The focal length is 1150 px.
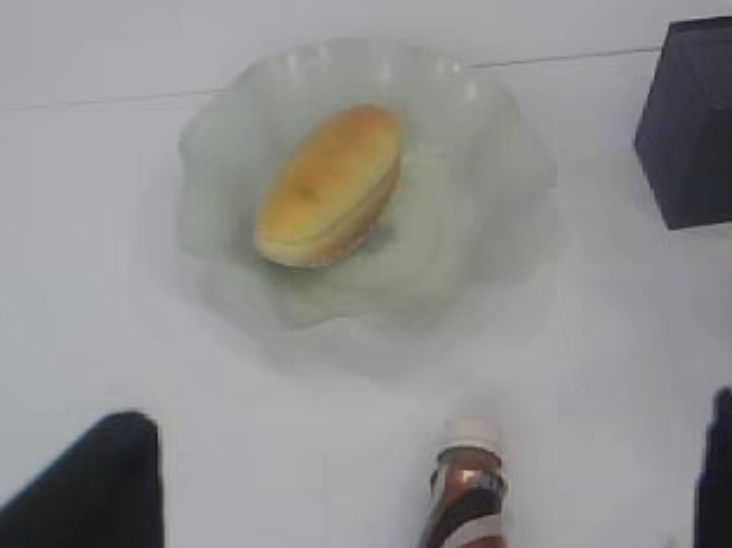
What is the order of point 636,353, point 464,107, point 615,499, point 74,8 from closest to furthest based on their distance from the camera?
1. point 615,499
2. point 636,353
3. point 464,107
4. point 74,8

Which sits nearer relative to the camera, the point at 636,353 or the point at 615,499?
the point at 615,499

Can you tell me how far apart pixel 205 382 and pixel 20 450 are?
0.328 feet

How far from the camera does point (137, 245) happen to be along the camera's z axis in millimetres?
692

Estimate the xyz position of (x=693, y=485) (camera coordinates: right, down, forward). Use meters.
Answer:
(0.172, 0.111, 0.614)

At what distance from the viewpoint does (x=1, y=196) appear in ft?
2.330

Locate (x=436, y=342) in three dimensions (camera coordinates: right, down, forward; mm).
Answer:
(40, 38, 659)

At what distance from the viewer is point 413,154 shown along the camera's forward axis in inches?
28.47

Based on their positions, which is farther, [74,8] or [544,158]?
[74,8]

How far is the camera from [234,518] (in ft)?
1.971

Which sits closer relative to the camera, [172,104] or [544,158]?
[544,158]

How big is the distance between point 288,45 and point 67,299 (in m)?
0.236

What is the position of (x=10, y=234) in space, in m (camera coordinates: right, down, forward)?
(-0.210, -0.024, 0.695)

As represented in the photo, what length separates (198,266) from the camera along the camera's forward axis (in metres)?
0.684

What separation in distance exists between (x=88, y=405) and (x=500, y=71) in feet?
1.134

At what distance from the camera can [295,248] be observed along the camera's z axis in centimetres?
63.2

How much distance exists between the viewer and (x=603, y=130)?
2.454 ft

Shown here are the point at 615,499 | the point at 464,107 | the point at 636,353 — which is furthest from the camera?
the point at 464,107

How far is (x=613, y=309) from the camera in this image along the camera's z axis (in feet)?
2.208

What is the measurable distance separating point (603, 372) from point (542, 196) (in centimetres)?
10.5

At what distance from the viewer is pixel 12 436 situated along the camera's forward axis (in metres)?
0.624

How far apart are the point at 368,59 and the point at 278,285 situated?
0.526 ft

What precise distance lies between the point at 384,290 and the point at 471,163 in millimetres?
99
